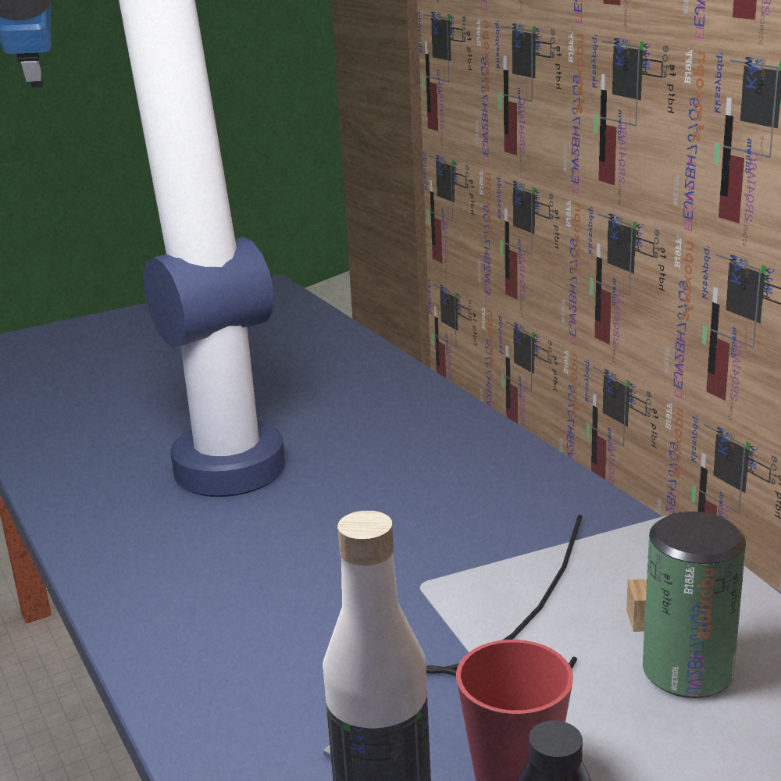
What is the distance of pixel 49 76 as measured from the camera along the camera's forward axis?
333.3 centimetres

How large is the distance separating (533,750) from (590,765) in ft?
0.493

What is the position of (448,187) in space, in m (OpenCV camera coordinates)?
(0.090, -0.316, 1.790)

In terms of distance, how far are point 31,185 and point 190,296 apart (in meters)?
2.530

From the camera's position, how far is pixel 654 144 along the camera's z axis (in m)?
1.350

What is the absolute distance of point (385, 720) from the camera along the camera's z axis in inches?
25.65

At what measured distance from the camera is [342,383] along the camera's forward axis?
138.2cm

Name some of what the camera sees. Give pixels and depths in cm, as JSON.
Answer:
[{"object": "bottle", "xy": [374, 665], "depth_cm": 64.2}, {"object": "can", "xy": [693, 603], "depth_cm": 79.7}]

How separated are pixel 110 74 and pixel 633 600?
9.835 feet

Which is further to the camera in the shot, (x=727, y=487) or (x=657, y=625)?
(x=727, y=487)

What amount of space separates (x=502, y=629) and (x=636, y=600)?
108 millimetres

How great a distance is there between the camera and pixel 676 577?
2.605ft

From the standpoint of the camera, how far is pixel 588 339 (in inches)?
61.36

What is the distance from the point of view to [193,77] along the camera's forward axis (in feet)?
3.370

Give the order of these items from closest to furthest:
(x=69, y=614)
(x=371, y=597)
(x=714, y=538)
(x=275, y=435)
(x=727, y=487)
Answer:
(x=371, y=597), (x=714, y=538), (x=69, y=614), (x=275, y=435), (x=727, y=487)

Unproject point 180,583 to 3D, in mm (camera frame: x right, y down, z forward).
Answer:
(-184, 169, 1005)

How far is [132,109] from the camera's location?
11.719ft

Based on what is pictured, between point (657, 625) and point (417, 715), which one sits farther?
point (657, 625)
